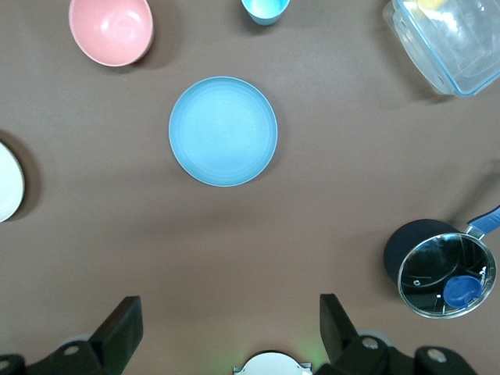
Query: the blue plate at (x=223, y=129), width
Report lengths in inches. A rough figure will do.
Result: Roughly 8in.
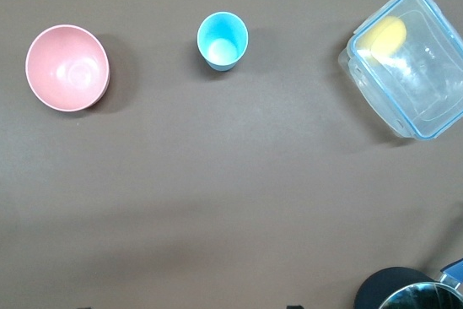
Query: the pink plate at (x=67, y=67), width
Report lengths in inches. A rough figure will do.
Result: Roughly 5in.
